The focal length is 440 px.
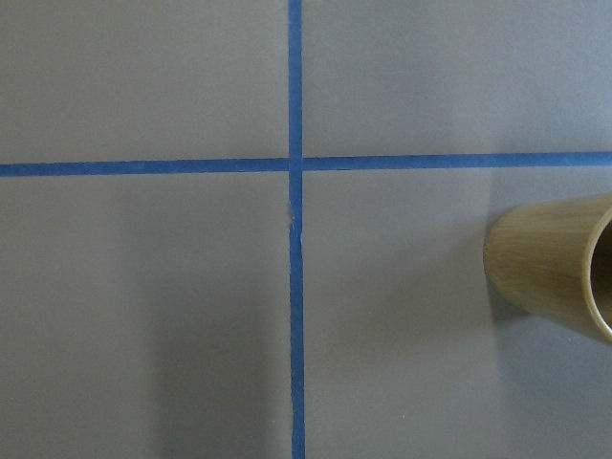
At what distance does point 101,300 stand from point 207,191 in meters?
0.118

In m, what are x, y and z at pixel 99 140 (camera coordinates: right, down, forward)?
(-0.159, -0.067, 0.339)

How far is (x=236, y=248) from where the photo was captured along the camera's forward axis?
0.337 m

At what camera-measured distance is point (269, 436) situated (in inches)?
13.33

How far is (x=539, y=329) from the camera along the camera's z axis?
330 mm

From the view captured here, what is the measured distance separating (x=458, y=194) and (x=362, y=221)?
74 mm

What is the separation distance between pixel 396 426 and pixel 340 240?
147mm

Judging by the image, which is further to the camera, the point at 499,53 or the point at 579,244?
the point at 499,53

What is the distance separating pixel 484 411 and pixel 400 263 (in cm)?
12.9

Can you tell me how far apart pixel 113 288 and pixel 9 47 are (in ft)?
0.666

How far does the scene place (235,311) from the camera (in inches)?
13.29

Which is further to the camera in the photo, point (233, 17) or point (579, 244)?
point (233, 17)

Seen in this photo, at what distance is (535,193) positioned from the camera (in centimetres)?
32.9

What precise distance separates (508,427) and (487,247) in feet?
0.454

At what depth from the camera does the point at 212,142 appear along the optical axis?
0.336 meters

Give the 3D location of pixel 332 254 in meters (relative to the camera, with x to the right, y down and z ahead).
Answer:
(0.019, 0.020, 0.334)

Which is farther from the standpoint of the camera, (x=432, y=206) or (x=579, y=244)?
(x=432, y=206)

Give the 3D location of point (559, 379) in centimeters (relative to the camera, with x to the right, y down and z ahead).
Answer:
(19.0, 11.3, 33.1)

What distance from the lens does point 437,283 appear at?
1.090ft

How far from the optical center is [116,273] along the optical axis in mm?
340

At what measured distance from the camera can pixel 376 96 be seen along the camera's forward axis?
0.331 metres
